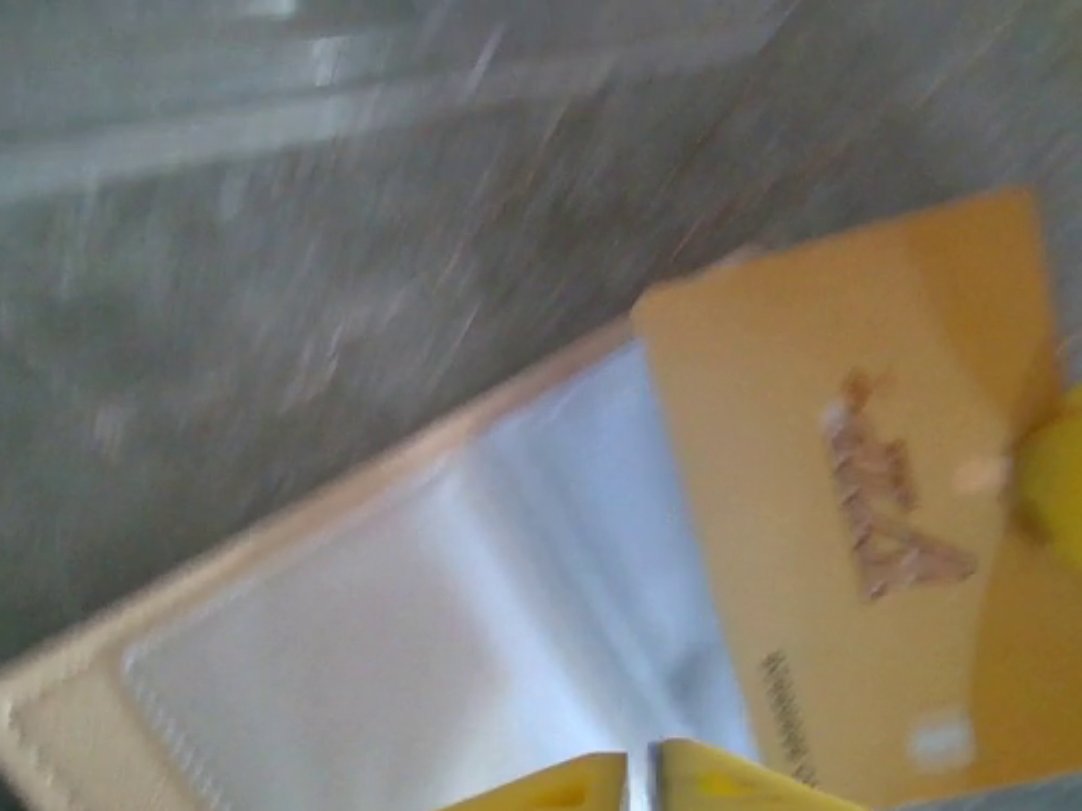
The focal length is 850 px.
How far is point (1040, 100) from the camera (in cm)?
31.5
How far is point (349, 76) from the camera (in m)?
0.146
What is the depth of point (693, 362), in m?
0.120
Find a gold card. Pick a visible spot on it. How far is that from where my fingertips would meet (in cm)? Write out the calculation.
Where the fingertips would meet: pixel (639, 788), depth: about 9.4 cm
Gold card: pixel (850, 381), depth: about 11.9 cm
Forward = object depth - fingertip depth = 11.9 - 9.4 = 2.5 cm
Right of the fingertips: about 3.0 cm
Down from the fingertips: about -4.8 cm
Distance = sqrt(forward^2 + right^2 + down^2) = sqrt(2.5^2 + 3.0^2 + (-4.8)^2) = 6.2 cm
